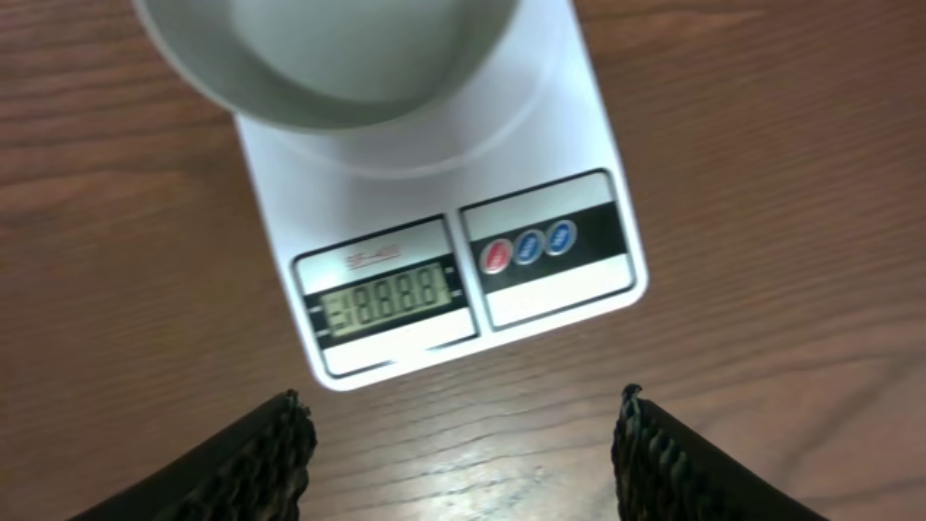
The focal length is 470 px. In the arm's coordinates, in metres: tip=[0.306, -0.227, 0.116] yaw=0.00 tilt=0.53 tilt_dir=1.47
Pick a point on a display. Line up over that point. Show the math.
Display: at (397, 295)
Going straight down, the gripper lands at: (449, 356)
Offset right in the picture ~ -0.022 m
Offset up in the picture ~ 0.026 m
Picture right, in the arm's axes = (cos(yaw), sin(yaw)) = (cos(0.00), sin(0.00)) = (1.000, 0.000)
Picture up, in the arm's axes = (-sin(yaw), cos(yaw)) = (0.000, 1.000)
Move = offset right * picture right + offset up * picture up = -0.022 * (1.000, 0.000) + 0.026 * (0.000, 1.000) = (-0.022, 0.026) m
New position = tip + move = (0.306, -0.227) + (-0.022, 0.026) = (0.284, -0.201) m
Length of the move = sqrt((-0.022)**2 + 0.026**2) = 0.034 m
Lined up already (within 0.02 m)? 0.034 >= 0.02, so no
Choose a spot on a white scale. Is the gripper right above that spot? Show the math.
White scale: at (452, 225)
Going straight down, the gripper lands at: (449, 356)
Offset right in the picture ~ 0.001 m
Offset up in the picture ~ 0.056 m
Picture right, in the arm's axes = (cos(yaw), sin(yaw)) = (cos(0.00), sin(0.00)) = (1.000, 0.000)
Picture up, in the arm's axes = (-sin(yaw), cos(yaw)) = (0.000, 1.000)
Move = offset right * picture right + offset up * picture up = 0.001 * (1.000, 0.000) + 0.056 * (0.000, 1.000) = (0.001, 0.056) m
New position = tip + move = (0.306, -0.227) + (0.001, 0.056) = (0.307, -0.171) m
Length of the move = sqrt(0.001**2 + 0.056**2) = 0.056 m
Lined up (within 0.02 m)? 0.056 >= 0.02, so no
